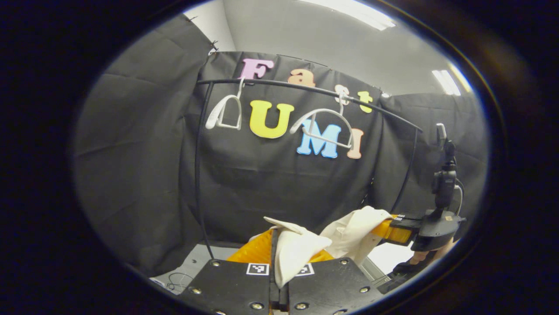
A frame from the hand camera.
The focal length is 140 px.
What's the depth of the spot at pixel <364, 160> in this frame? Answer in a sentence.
Relative to the camera, the spot at pixel <364, 160> sits at a depth of 1.021 m.
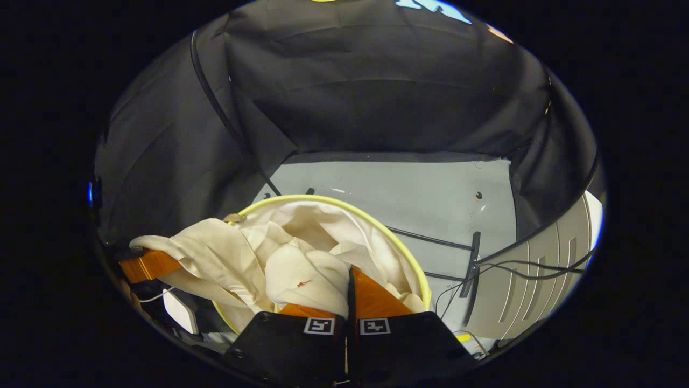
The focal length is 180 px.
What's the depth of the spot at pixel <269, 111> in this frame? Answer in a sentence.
Relative to the camera, the spot at pixel <269, 111> sits at a depth of 0.738 m.
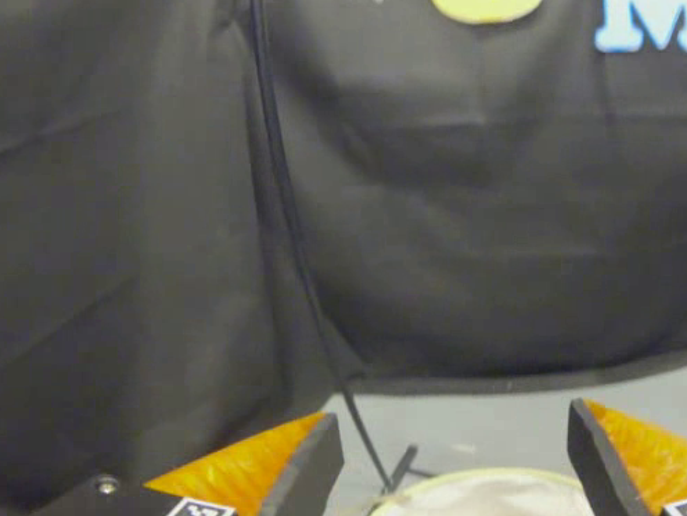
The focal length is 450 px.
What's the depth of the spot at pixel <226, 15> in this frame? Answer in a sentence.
Relative to the camera, the spot at pixel <226, 15> sits at a depth of 0.998 m.
